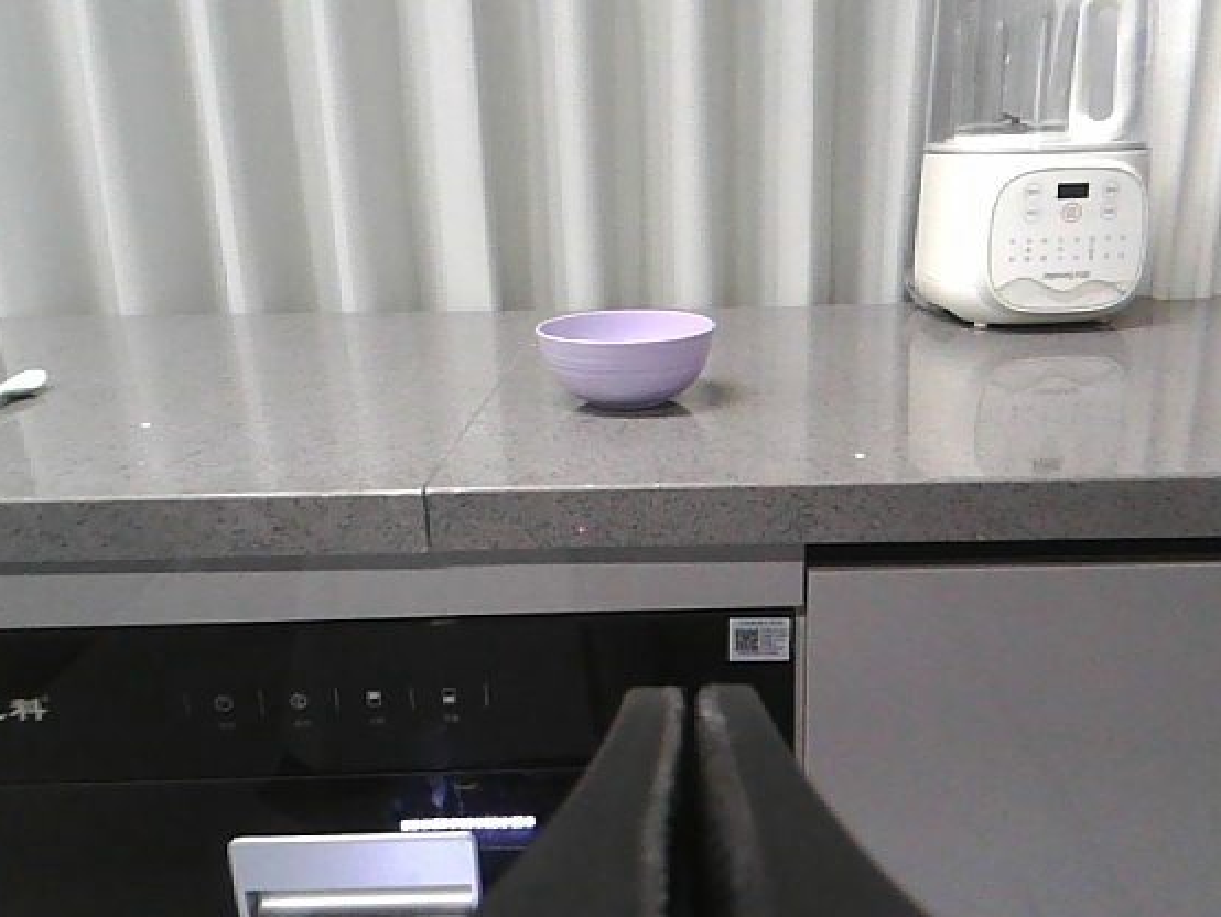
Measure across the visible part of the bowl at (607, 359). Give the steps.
Actual span ≈ 11.5 cm
Edge pixels: (545, 359), (706, 359)
Apparent span = 706 - 545 = 161 px
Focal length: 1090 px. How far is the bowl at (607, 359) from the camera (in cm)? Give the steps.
Depth = focal length * actual span / apparent span = 1090 * 11.5 / 161 = 77.9 cm
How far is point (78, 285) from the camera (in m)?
1.276
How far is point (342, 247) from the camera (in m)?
1.216
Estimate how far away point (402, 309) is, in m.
1.268
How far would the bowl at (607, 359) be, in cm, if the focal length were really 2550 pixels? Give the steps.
Depth = focal length * actual span / apparent span = 2550 * 11.5 / 161 = 182.1 cm
